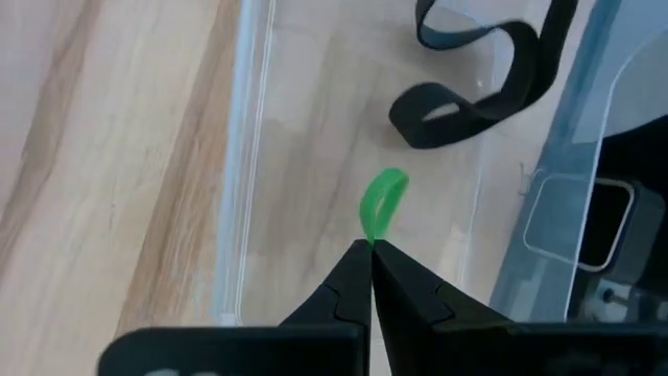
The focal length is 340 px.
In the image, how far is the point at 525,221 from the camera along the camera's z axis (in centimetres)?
18.8

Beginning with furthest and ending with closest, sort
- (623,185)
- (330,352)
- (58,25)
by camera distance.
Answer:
(623,185), (58,25), (330,352)

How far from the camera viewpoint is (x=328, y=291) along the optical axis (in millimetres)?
71

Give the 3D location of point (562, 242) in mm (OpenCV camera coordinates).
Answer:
(113, 26, 168)

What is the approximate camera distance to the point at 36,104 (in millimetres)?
116

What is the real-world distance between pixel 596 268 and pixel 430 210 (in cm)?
7.8

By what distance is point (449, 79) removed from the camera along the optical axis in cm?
16.4

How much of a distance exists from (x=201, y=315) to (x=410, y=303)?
110 millimetres

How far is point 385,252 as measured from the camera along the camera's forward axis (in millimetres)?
94

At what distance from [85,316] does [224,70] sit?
110mm

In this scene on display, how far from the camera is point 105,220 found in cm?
12.7

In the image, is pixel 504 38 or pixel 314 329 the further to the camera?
pixel 504 38

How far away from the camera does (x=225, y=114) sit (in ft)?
0.443

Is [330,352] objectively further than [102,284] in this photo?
No

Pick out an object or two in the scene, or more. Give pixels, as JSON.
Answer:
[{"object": "green rubber band", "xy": [383, 204]}]

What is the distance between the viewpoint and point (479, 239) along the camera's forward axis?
0.183 m

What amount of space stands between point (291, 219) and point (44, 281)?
0.094 m

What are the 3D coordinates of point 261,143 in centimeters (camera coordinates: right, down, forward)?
(-3.1, -2.0, 14.0)
